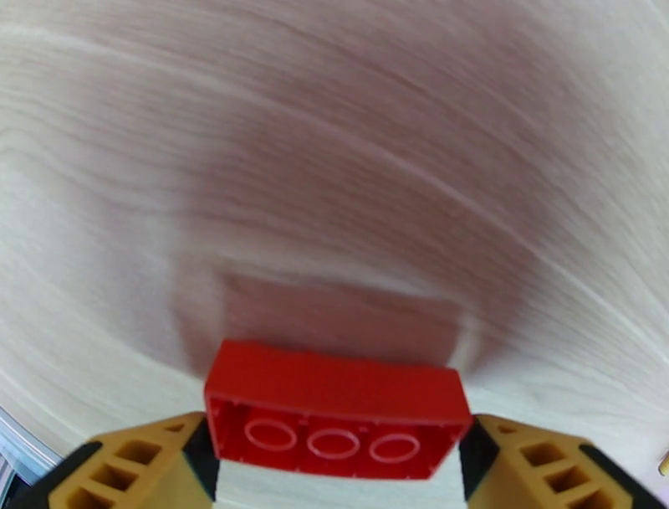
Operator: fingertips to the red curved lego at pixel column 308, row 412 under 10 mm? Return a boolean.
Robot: false
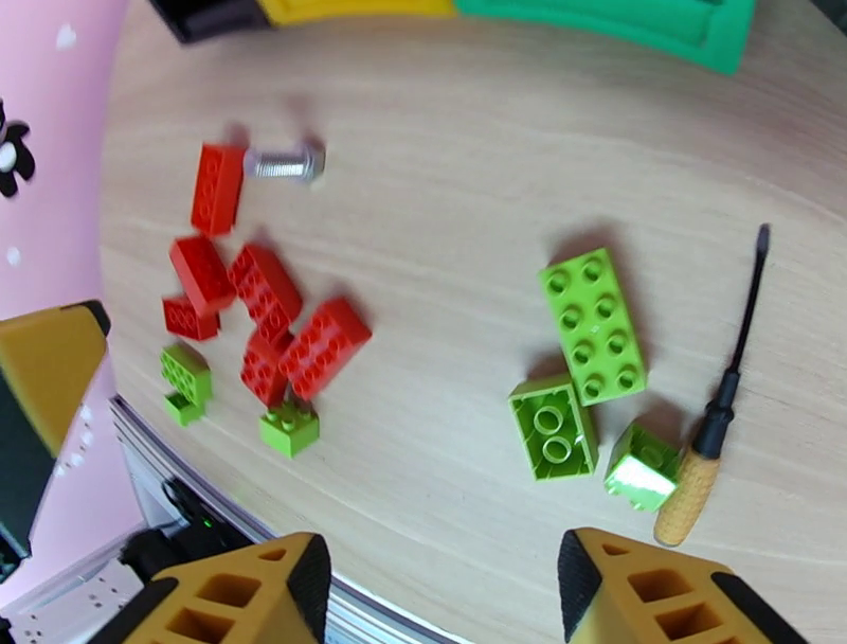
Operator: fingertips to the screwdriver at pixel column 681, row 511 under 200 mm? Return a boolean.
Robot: true
